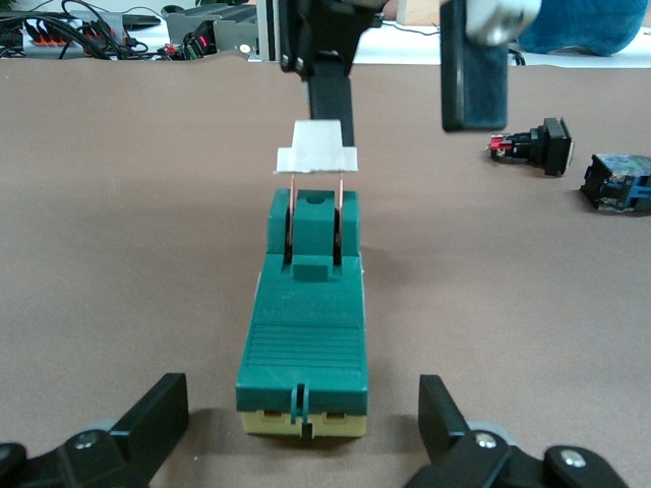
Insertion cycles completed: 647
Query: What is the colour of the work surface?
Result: Brown
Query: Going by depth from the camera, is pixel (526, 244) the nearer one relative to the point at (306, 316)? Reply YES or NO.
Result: NO.
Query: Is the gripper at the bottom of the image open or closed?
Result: The gripper is open.
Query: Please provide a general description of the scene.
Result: A green component with a pale yellow base lies on a brown work surface, with a white piece bearing two copper-coloured prongs at its far end. Black gripper fingers are visible at the lower left and lower right, and two small dark components rest on the right side. Cables, electronic equipment and a blue object can be seen in the background.
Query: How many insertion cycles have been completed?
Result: 647 cycles
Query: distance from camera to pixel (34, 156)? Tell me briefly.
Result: It's 33.0cm away.
